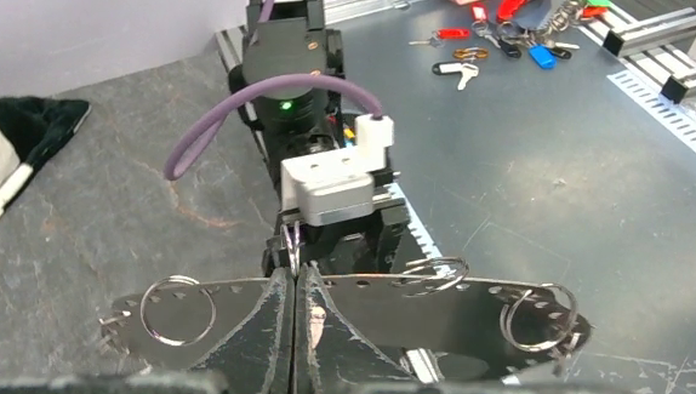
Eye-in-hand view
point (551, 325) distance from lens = 18 centimeters
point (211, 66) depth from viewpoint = 78 centimeters
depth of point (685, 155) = 64 centimeters
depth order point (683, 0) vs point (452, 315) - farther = Point (683, 0)
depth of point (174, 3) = 77 centimeters
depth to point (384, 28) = 82 centimeters
